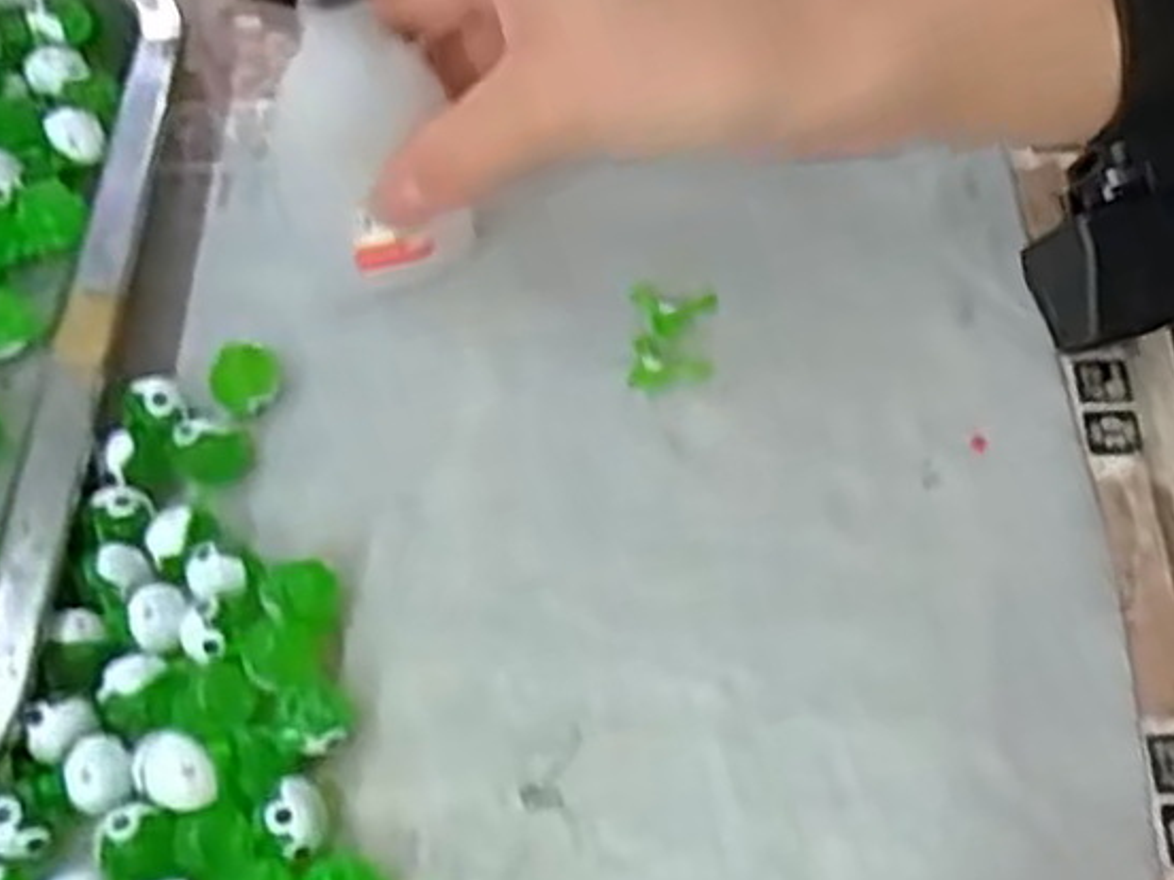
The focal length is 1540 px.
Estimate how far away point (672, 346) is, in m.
0.362
